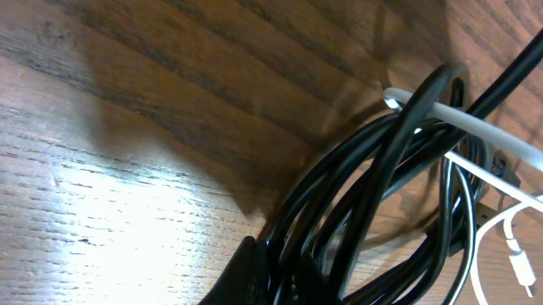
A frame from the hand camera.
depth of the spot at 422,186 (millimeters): 128
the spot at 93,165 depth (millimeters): 79
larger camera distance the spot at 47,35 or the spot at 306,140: spot at 306,140
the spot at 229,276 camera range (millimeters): 67
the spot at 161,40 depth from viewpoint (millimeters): 69
